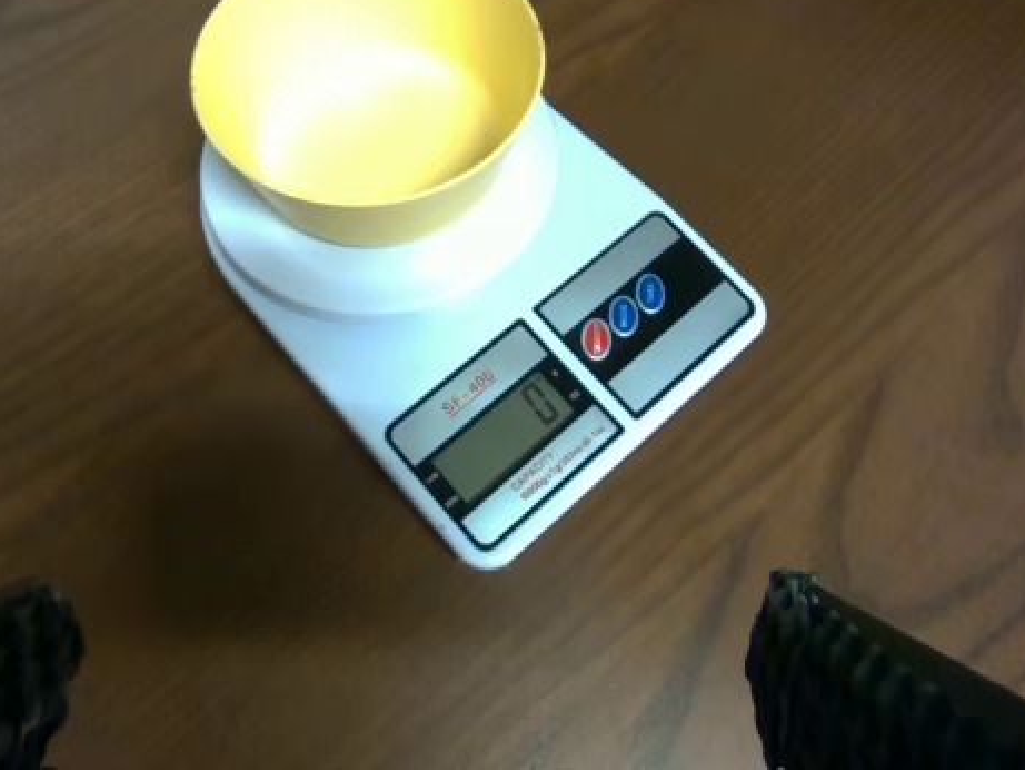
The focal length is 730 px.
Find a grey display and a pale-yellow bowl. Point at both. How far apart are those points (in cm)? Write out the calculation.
Grey display: pixel (530, 412), depth ≈ 25.9 cm
Pale-yellow bowl: pixel (365, 67), depth ≈ 29.0 cm
Offset in the image plane ≈ 15.0 cm
Depth offset = 29.0 − 25.9 = 3.1 cm
Total distance = √(offset in the image plane² + depth offset²) = √(15.0² + 3.1²) = 15.3 cm
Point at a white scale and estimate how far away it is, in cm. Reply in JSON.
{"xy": [505, 343], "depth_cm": 26.7}
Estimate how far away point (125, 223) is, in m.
0.32
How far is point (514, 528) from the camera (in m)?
0.25
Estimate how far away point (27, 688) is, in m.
0.09
